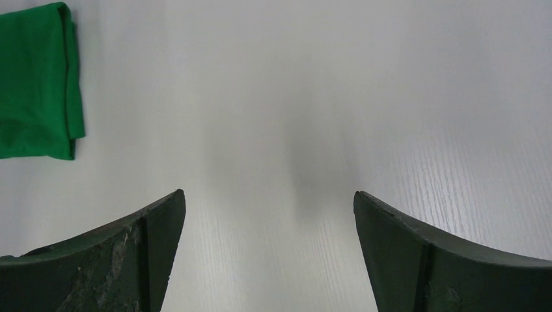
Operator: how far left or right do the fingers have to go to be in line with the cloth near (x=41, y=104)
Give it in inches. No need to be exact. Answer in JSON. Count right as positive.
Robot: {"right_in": -13}
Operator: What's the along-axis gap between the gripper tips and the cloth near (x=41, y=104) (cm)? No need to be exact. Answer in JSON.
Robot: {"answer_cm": 23}
